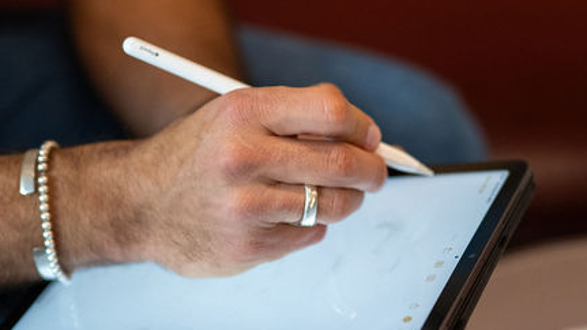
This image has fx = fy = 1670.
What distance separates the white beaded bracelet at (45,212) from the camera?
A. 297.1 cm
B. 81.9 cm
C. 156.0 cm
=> B
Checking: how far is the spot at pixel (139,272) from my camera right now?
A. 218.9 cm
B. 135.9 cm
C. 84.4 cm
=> C
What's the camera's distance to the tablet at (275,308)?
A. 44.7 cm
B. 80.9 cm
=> B
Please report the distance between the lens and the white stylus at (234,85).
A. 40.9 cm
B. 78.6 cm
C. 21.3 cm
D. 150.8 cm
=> B
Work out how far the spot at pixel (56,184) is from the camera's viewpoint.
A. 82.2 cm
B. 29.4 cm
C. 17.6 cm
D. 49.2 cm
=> A
